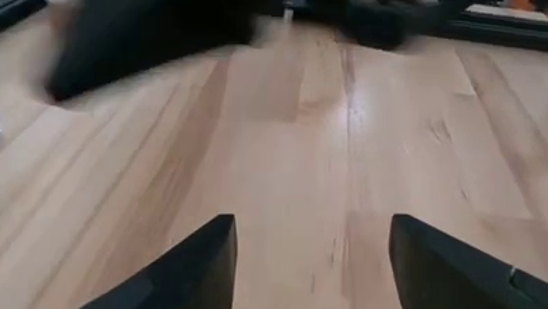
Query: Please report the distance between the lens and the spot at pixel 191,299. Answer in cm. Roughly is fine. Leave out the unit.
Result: 7
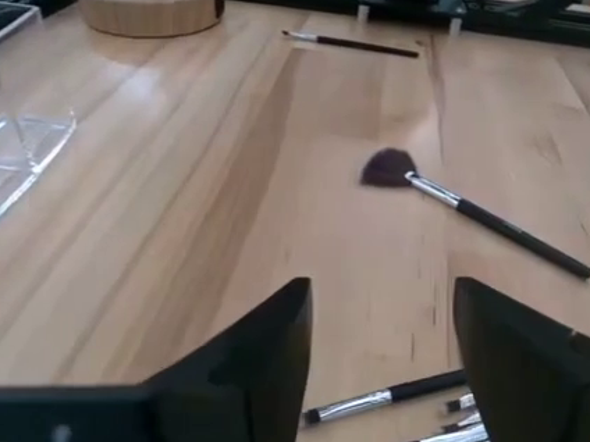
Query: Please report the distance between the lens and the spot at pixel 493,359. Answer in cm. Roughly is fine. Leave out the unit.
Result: 8
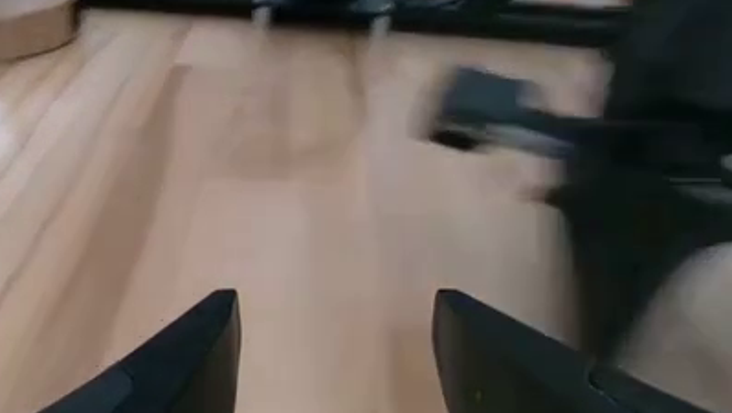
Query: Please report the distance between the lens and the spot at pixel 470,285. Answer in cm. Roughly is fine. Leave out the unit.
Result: 28
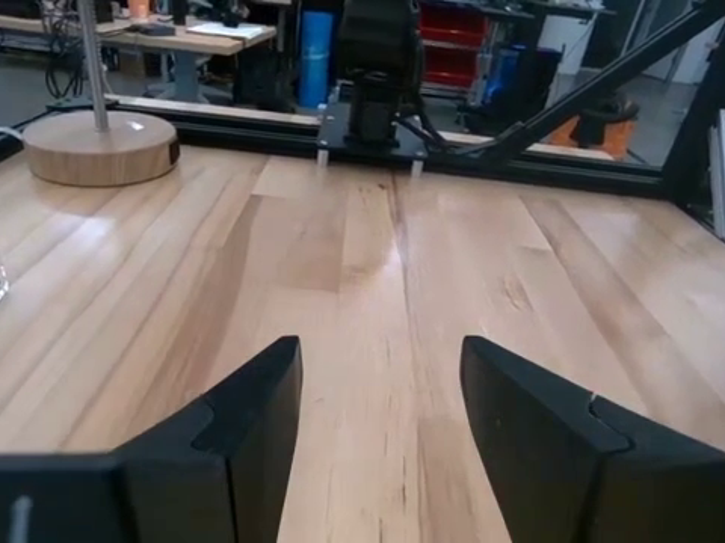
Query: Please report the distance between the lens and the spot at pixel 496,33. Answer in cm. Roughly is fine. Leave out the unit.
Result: 345
